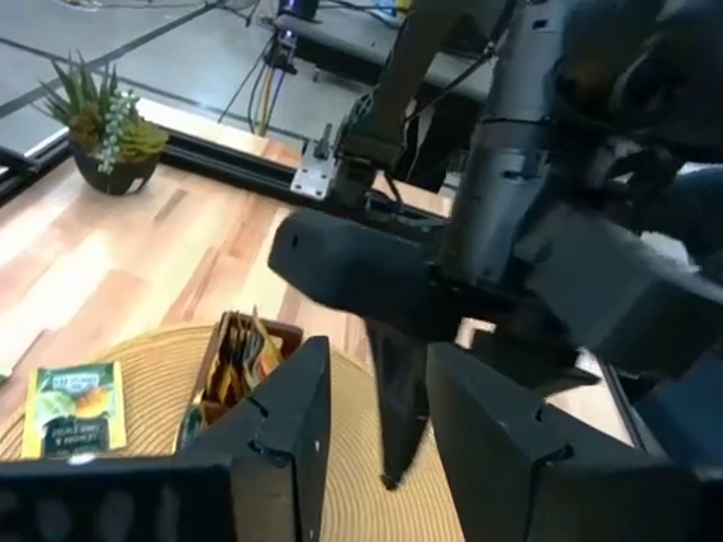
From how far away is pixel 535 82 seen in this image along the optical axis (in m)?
0.186

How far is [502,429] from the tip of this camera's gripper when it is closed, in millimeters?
43

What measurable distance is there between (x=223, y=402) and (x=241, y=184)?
40.0 cm

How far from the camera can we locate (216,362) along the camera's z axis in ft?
1.147

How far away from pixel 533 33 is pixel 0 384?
0.419 metres

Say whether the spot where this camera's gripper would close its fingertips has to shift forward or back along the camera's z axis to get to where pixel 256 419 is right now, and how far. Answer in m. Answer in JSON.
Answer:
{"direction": "back", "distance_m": 0.042}

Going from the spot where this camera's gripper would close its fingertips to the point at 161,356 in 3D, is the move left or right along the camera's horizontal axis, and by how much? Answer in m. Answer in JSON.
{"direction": "left", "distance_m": 0.182}

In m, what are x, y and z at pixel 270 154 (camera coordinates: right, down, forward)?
(-0.147, -0.187, 0.779)

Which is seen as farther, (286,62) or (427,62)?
(286,62)

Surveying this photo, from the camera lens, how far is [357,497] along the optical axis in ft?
1.252

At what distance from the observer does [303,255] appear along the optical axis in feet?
0.535

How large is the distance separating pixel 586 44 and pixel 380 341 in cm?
13.3

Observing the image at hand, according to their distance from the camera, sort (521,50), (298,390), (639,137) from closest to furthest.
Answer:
1. (298,390)
2. (639,137)
3. (521,50)

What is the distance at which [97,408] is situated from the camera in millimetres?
360

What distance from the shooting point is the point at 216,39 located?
375.4 centimetres

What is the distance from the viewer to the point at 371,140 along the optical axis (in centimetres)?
62.0

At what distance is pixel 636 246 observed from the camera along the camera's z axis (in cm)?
15.1

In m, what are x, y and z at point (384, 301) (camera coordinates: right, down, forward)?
(0.008, 0.010, 0.162)

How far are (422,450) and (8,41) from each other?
133.25 inches

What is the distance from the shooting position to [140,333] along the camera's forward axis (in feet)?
1.429

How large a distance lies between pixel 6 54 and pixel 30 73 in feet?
0.783

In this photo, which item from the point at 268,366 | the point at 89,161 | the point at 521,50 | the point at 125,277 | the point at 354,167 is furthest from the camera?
the point at 354,167

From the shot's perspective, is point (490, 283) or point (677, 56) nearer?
point (677, 56)

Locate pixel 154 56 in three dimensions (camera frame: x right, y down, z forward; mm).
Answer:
(-1363, -1412, 3148)

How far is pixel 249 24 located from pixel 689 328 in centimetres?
489.3

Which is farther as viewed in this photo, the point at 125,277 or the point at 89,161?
the point at 89,161

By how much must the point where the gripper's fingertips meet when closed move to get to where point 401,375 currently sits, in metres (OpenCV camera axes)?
(0.011, 0.023, 0.093)
